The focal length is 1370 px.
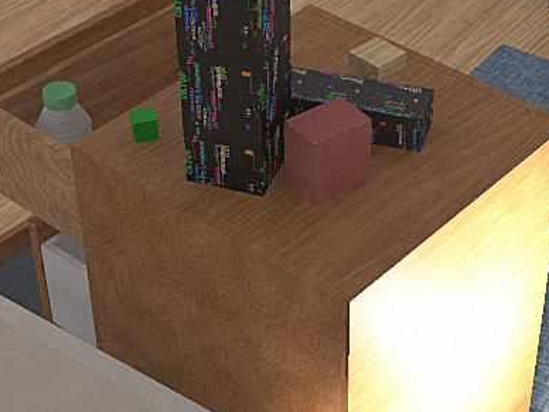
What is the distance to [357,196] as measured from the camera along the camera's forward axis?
1116mm

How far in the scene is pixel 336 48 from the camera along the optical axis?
128.9cm

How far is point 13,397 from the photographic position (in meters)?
1.289

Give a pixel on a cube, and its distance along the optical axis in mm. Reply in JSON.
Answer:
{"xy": [378, 61], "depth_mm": 1204}

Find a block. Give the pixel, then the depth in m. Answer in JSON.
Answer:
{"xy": [145, 125], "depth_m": 1.169}

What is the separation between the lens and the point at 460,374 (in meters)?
1.237

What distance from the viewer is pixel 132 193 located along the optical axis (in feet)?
3.761

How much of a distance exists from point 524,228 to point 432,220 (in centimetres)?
15.4

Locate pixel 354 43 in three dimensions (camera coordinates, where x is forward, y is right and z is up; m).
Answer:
(1.296, 0.076, 0.155)

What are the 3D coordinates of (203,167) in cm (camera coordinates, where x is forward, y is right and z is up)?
(112.0, -5.8, 3.1)

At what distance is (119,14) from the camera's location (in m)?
1.375

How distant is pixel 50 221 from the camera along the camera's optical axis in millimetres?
1308

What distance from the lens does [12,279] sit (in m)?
1.552
